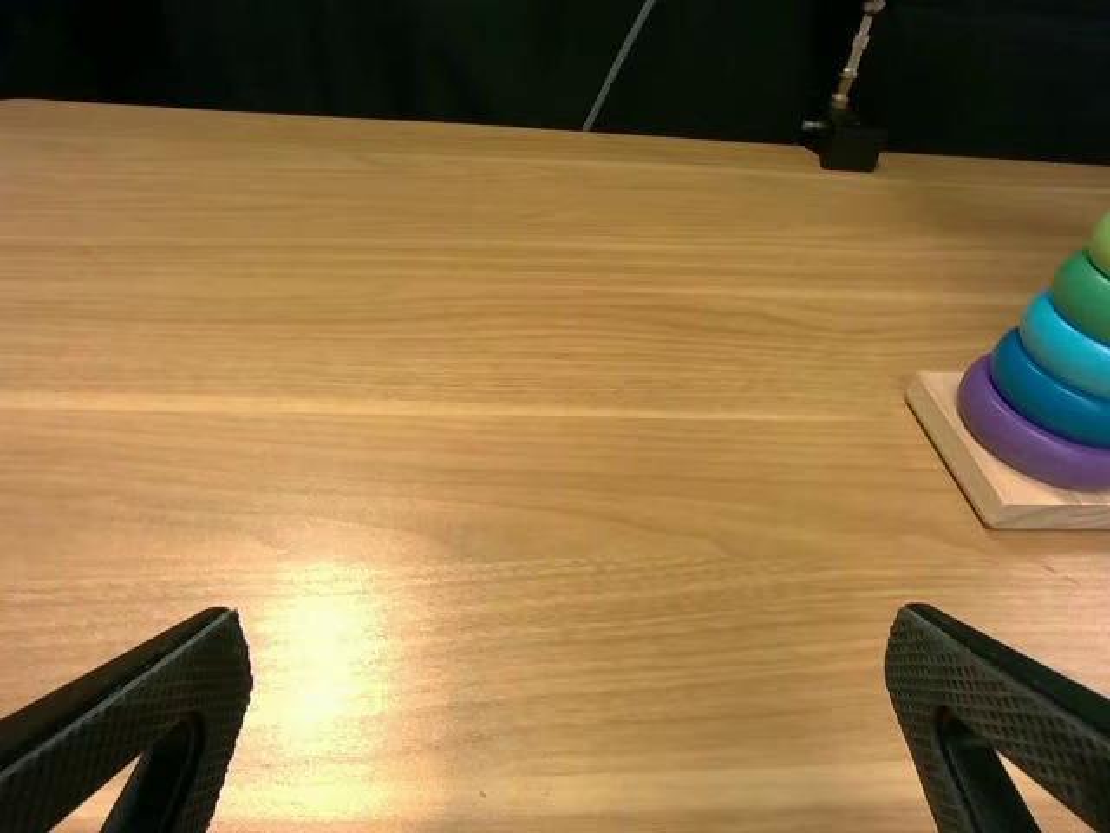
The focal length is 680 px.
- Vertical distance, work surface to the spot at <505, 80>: 1.2 in
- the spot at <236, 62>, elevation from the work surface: 1.2 in
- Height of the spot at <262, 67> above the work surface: 1.1 in
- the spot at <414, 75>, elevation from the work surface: 1.2 in
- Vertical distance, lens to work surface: 8.4 in
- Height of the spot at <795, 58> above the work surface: 2.5 in
